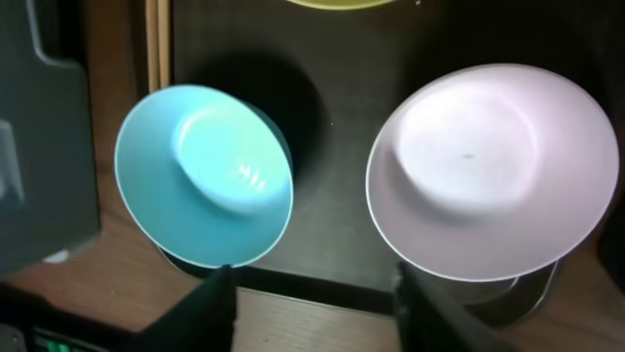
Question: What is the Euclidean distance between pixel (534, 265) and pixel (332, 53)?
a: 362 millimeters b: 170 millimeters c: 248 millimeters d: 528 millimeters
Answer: b

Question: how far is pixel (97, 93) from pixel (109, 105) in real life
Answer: 13 millimeters

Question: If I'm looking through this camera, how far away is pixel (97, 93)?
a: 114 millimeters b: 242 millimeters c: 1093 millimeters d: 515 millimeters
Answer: b

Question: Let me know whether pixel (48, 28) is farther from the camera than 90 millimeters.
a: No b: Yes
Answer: b

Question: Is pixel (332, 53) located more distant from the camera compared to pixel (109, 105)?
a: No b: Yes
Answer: a

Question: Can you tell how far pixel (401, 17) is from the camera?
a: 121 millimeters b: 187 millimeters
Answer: b

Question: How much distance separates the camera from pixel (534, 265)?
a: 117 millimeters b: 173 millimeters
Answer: b

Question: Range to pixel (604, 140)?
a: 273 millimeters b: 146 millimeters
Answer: b

